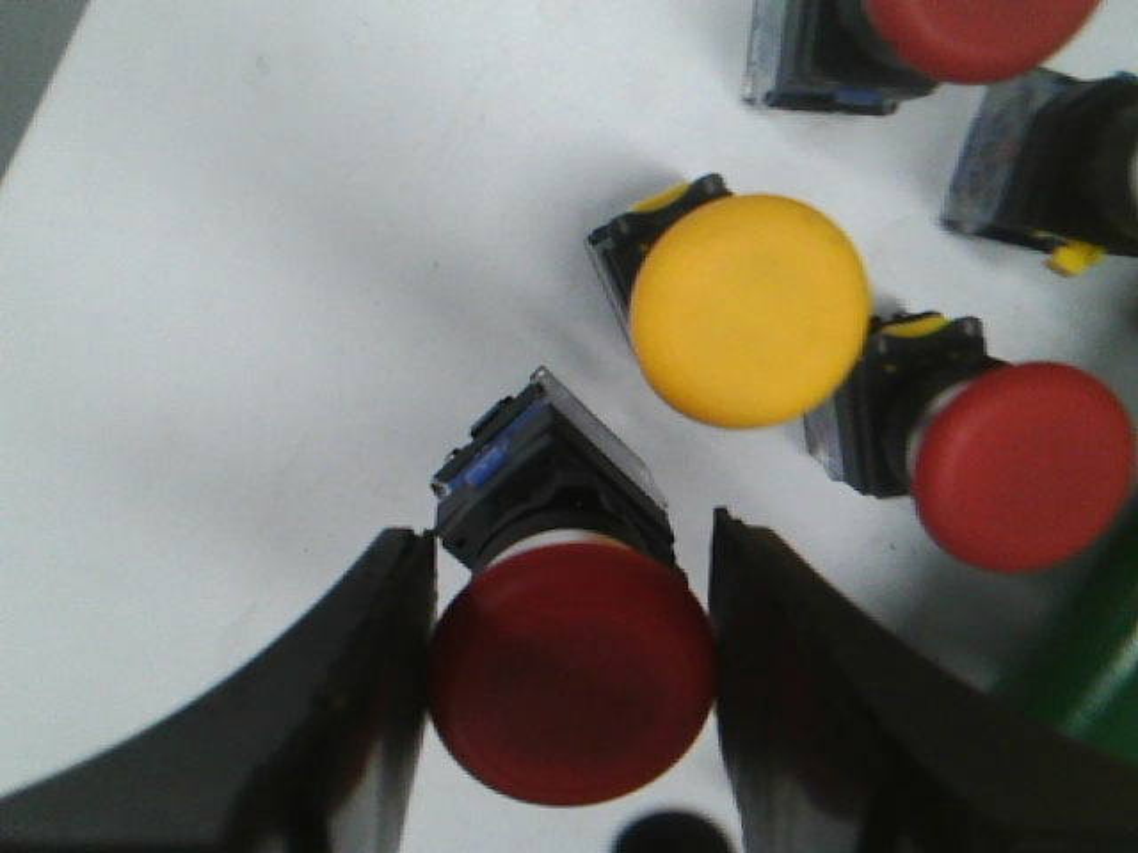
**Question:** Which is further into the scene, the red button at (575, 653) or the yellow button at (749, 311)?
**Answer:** That's the yellow button.

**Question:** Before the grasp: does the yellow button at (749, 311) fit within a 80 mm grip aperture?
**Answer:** yes

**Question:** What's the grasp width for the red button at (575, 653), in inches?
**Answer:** Somewhere near 1.4 in.

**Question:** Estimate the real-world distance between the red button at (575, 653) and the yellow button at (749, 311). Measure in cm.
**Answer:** Around 6.0 cm, point to point.

